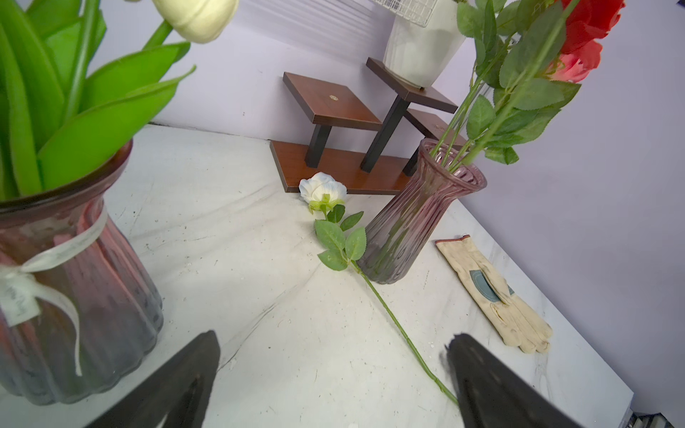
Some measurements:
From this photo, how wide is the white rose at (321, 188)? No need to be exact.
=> around 3 inches
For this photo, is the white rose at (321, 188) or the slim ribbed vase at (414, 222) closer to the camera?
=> the slim ribbed vase
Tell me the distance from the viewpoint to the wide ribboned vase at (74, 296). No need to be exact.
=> around 5 inches
